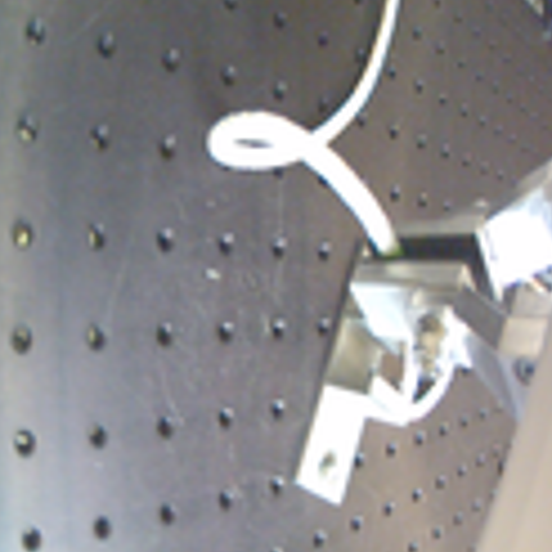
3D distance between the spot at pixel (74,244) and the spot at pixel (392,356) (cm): 15.8
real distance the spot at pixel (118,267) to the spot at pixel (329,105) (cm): 11.1
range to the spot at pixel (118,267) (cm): 15.1
